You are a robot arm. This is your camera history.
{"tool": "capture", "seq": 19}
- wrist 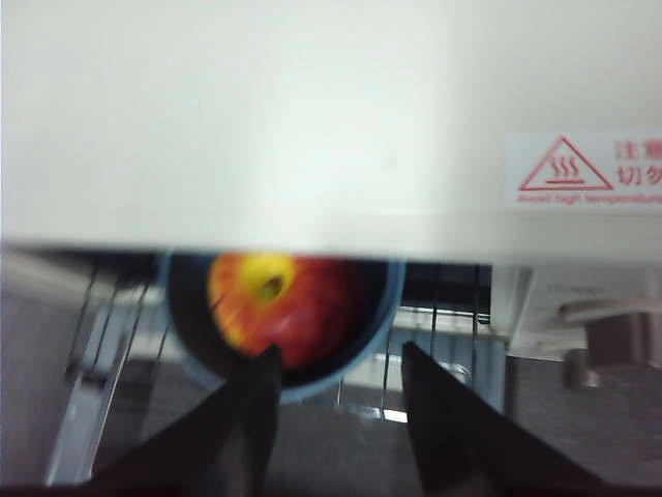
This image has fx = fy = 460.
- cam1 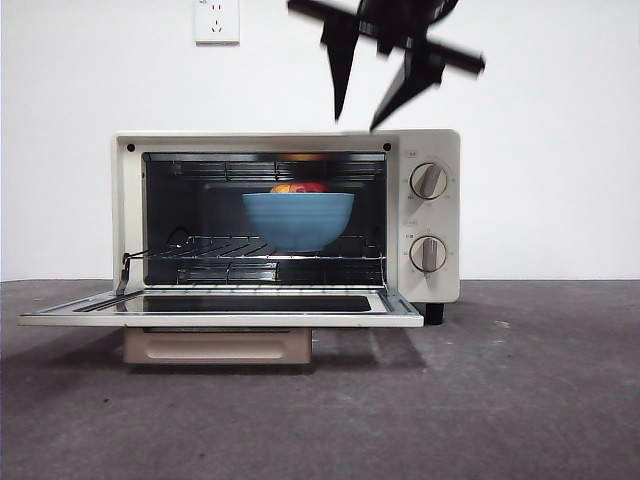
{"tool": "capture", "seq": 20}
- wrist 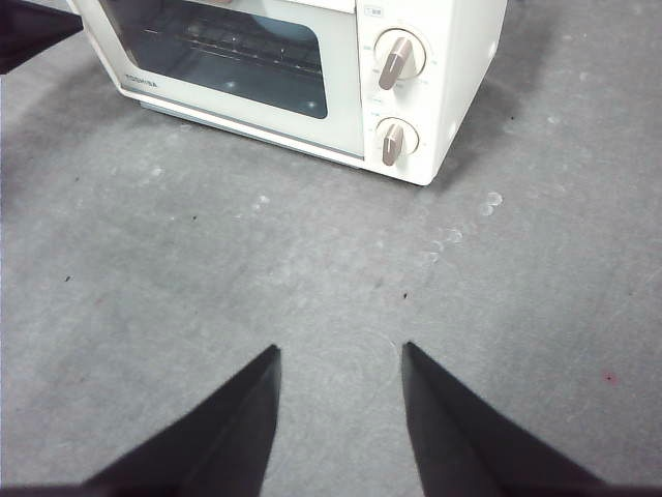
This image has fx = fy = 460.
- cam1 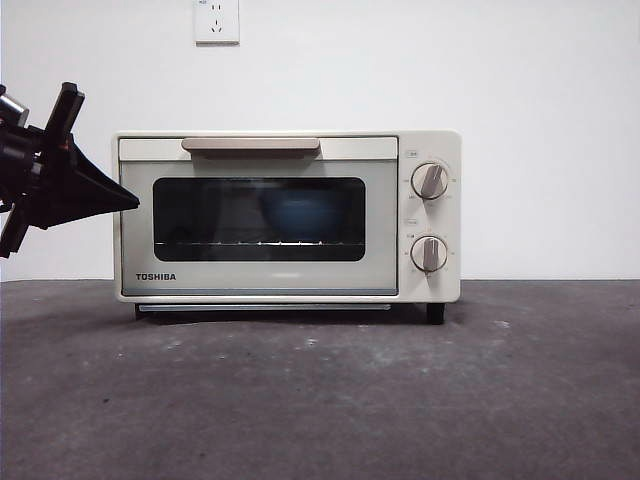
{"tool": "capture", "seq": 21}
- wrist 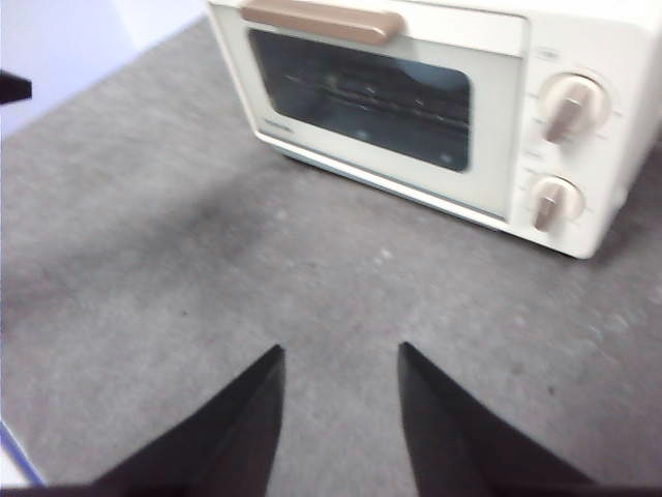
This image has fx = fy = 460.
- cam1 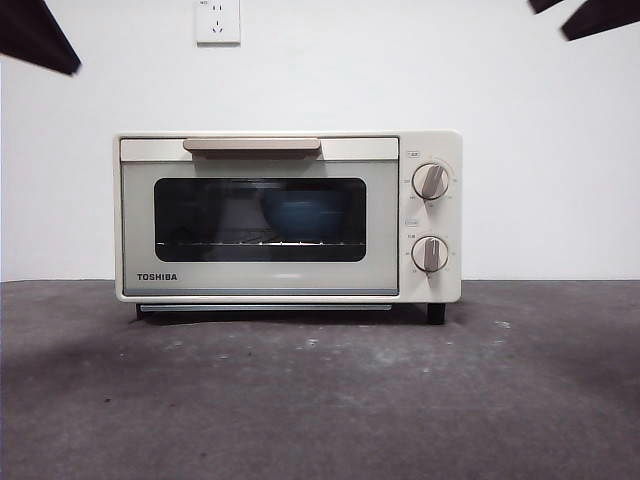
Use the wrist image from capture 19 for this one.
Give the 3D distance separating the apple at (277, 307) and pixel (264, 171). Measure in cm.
~9 cm

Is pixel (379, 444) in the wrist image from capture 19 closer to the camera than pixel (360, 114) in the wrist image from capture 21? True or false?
true

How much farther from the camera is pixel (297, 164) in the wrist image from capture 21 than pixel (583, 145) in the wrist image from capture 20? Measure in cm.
7 cm

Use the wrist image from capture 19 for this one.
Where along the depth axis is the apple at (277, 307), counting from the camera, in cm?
~21 cm

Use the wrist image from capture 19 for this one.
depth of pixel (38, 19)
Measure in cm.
~20 cm

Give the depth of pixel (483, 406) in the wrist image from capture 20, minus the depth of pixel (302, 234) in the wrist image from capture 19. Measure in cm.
-4 cm

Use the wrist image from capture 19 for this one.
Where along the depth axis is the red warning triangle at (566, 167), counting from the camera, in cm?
~11 cm

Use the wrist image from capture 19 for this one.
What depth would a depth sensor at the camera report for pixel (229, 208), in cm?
~14 cm

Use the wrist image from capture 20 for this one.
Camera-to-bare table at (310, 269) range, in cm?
~41 cm

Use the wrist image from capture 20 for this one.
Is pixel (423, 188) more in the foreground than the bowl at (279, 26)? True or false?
false

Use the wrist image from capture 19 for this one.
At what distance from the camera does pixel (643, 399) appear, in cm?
~27 cm

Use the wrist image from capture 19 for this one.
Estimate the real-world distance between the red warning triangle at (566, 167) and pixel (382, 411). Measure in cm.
~23 cm

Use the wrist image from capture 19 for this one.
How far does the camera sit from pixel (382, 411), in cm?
~30 cm

